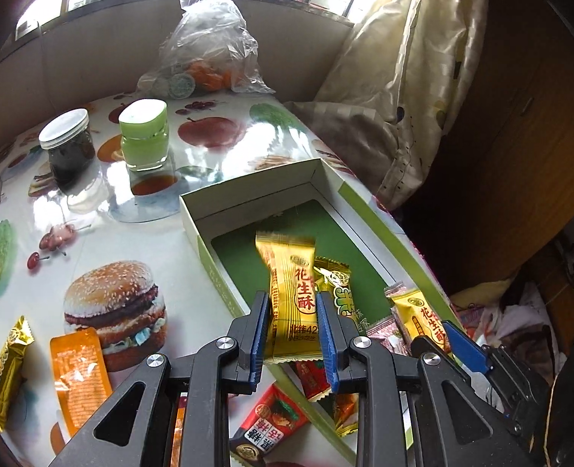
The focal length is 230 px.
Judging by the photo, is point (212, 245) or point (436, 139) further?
point (436, 139)

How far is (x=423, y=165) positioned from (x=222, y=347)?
633 mm

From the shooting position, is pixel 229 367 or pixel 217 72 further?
pixel 217 72

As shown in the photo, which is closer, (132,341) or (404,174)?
(132,341)

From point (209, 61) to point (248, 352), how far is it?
1.289 feet

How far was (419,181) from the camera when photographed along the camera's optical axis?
52.2cm

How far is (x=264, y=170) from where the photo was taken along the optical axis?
19.7cm

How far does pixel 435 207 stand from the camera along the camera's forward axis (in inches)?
31.29

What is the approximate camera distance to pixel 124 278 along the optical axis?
5.69 inches

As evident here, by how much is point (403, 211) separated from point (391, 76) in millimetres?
487

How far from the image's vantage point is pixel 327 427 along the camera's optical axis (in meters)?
0.097

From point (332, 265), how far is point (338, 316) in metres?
0.089

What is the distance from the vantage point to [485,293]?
0.610 meters

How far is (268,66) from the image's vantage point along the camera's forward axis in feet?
1.535

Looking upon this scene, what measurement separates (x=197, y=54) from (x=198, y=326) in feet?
1.236

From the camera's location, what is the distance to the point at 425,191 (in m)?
0.788

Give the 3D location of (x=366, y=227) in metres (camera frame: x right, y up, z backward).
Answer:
(0.077, 0.006, -0.216)

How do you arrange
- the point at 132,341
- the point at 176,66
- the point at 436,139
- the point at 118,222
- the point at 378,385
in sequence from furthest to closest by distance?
the point at 436,139 > the point at 176,66 > the point at 118,222 > the point at 132,341 > the point at 378,385

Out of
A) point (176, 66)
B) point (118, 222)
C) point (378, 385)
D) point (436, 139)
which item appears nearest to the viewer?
point (378, 385)

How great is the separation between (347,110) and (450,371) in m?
0.579

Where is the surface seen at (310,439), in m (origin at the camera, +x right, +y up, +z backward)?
(0.016, -0.142, -0.113)

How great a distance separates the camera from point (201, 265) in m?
0.171

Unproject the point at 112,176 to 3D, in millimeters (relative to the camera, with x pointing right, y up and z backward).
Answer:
(-188, 63, -194)
